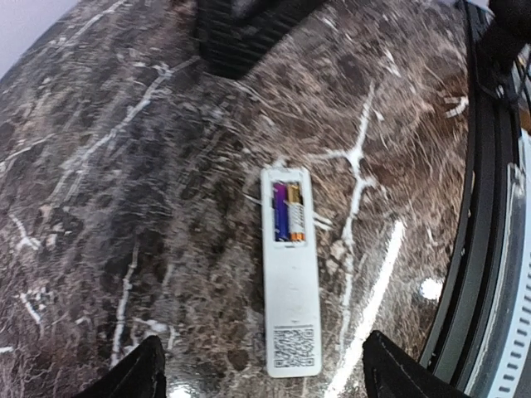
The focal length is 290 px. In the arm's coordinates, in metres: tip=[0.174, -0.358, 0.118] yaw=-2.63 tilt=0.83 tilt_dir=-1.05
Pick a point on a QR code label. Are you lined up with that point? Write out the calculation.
QR code label: at (294, 343)
Going straight down, the gripper lands at: (266, 335)
Offset right in the picture ≈ 0.018 m
Offset up in the picture ≈ -0.005 m
Picture right, in the arm's axes = (cos(yaw), sin(yaw)) = (cos(-2.63), sin(-2.63)) = (-0.872, -0.490)
Picture up, in the arm's axes = (-sin(yaw), cos(yaw)) = (0.490, -0.872)
Move = offset right × picture right + offset up × picture up = 0.018 × (-0.872, -0.490) + (-0.005) × (0.490, -0.872) = (-0.018, -0.004) m
Target = tip + move = (0.174, -0.358) + (-0.018, -0.004) = (0.156, -0.362) m
Length of the move = √((-0.018)² + (-0.004)²) = 0.018 m
Lined up (within 0.02 m)? 0.018 < 0.02, so yes
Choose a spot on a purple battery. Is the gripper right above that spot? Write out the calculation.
Purple battery: at (279, 188)
Going straight down, the gripper lands at: (266, 335)
Offset right in the picture ≈ 0.011 m
Offset up in the picture ≈ 0.103 m
Picture right, in the arm's axes = (cos(yaw), sin(yaw)) = (cos(-2.63), sin(-2.63)) = (-0.872, -0.490)
Picture up, in the arm's axes = (-sin(yaw), cos(yaw)) = (0.490, -0.872)
Move = offset right × picture right + offset up × picture up = 0.011 × (-0.872, -0.490) + 0.103 × (0.490, -0.872) = (0.041, -0.095) m
Target = tip + move = (0.174, -0.358) + (0.041, -0.095) = (0.215, -0.453) m
Length of the move = √(0.041² + (-0.095)²) = 0.103 m
Lined up (within 0.02 m)? 0.103 ≥ 0.02, so no
